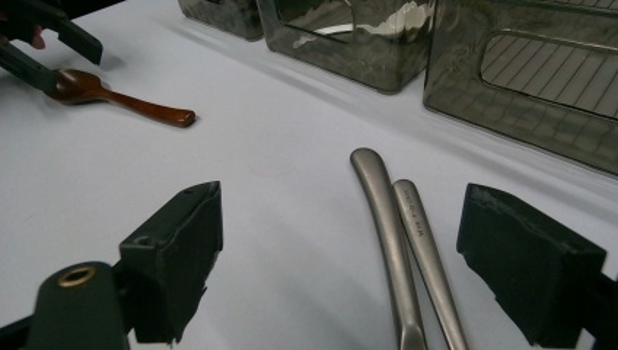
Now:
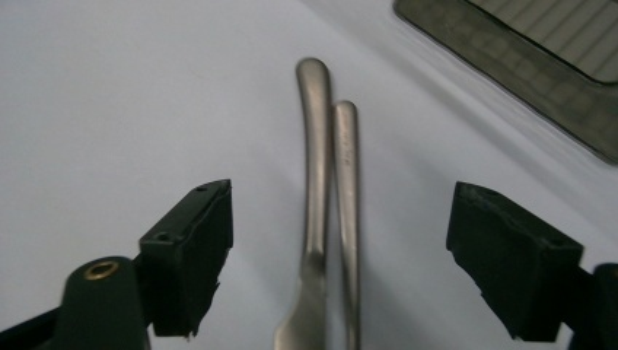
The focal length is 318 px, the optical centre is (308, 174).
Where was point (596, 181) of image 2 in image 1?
out of view
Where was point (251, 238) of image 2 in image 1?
[334, 321]
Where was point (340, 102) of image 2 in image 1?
[397, 181]
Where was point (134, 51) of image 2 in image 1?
[202, 161]
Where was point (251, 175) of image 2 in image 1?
[323, 256]
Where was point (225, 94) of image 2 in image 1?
[287, 186]
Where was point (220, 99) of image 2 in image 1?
[283, 191]
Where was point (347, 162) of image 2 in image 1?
[419, 232]
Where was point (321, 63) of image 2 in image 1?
[372, 151]
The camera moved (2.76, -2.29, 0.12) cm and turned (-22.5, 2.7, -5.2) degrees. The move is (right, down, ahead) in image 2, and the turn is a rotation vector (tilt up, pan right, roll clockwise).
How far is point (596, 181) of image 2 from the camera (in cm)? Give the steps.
Same point in image 1: out of view, so can't triangulate
Estimated depth: about 14.6 cm
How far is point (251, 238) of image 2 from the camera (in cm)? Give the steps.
Same point in image 1: (334, 321)
Lens distortion: small
With the camera's turn undone = (334, 321) rotated by (22.5, -2.7, 5.2) degrees = (310, 188)
Parallax in x = 310 - 251 = 59 px
Pixels from centre = 310 - 308 = 2 px
Depth = (focal length * move right - pixels from centre * move ahead) / parallax = (318 * 2.76 - 2 * 0.12) / 59 = (877.68 - 0.24) / 59 = 877.44 / 59 = 14.9 cm
